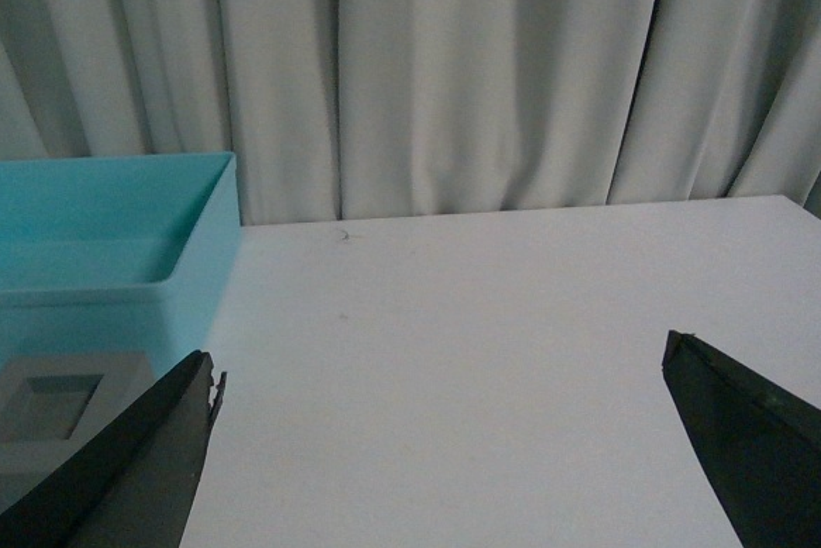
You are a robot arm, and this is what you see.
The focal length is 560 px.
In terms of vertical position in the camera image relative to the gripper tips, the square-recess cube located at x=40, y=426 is further down.
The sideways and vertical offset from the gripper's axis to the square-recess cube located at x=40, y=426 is 20.9 centimeters left and 20.2 centimeters down.
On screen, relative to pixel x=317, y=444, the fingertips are higher.
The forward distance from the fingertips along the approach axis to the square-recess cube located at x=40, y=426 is 15.5 centimeters.
